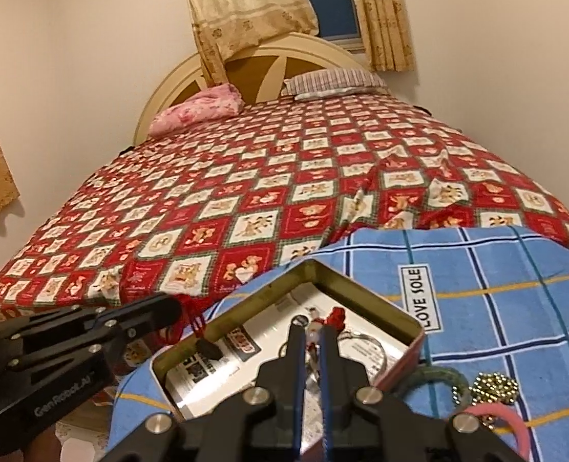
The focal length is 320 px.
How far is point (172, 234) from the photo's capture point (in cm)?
58.0

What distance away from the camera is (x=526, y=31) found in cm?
102.1

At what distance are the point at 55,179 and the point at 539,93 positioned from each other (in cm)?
379.7

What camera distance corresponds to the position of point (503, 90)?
1435 mm

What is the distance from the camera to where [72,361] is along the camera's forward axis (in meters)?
0.11

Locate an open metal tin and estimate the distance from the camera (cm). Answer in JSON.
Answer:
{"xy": [407, 322], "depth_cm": 24.9}

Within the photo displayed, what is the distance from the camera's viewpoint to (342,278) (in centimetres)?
30.1

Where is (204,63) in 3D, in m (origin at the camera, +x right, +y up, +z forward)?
(-0.584, 1.197, 1.957)

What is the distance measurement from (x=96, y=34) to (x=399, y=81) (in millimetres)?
2442

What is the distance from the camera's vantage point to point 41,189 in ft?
8.20

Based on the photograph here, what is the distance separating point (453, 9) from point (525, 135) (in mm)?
1173

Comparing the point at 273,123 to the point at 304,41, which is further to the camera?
the point at 304,41

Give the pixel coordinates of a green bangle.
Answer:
[440,375]

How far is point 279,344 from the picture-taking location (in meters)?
0.29

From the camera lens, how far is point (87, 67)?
1.97 m

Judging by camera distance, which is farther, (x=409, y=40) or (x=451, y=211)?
(x=409, y=40)

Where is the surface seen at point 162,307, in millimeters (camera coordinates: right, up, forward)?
(-74, -45, 175)

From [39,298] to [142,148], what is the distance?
1.37 m

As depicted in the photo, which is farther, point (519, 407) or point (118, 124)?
point (118, 124)

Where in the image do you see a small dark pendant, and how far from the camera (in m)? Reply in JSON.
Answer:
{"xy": [208, 349], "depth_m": 0.277}
